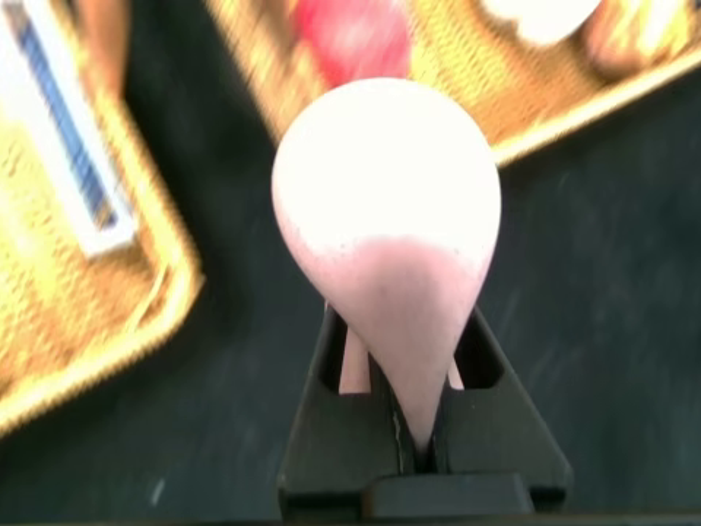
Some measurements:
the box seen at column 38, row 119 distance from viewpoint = 166mm.
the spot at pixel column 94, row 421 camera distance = 215mm.
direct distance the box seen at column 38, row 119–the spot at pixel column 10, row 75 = 18mm.
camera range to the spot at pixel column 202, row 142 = 251mm.
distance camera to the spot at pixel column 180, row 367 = 232mm.
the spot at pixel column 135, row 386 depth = 223mm.
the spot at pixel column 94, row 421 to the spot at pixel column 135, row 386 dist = 22mm.
